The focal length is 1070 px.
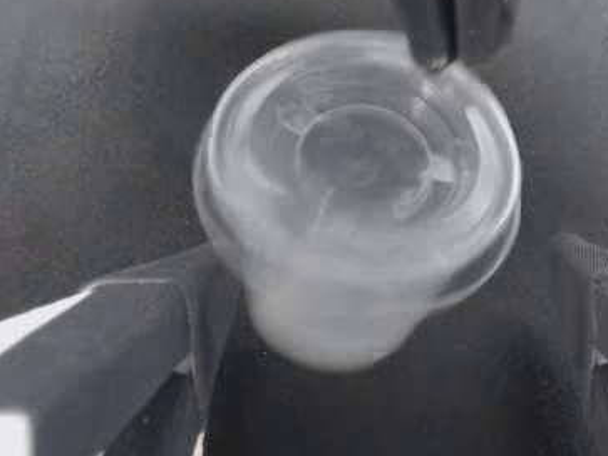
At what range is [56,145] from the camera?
0.19 meters

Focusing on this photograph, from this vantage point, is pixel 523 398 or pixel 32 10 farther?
pixel 32 10

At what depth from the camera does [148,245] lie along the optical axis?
7.07 inches

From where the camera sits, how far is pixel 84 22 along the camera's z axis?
0.643 feet

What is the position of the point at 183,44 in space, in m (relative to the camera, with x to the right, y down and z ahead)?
(-0.021, -0.033, 0.194)

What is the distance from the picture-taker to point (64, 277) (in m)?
0.18

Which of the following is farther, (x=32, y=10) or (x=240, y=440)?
(x=32, y=10)

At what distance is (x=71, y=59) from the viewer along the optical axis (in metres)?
0.19

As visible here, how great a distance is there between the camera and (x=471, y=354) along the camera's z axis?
17.1 cm

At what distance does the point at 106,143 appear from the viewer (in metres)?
0.19

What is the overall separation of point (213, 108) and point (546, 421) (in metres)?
0.08

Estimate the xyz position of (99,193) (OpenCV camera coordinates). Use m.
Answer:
(-0.034, -0.006, 0.183)

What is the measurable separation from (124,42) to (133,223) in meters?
0.04

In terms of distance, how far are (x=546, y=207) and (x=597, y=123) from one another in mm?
19

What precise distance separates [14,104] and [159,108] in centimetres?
2.5

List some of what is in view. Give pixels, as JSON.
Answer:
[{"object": "cup", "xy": [360, 176]}]

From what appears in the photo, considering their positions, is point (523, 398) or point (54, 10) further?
point (54, 10)

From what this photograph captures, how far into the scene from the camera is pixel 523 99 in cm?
18.8
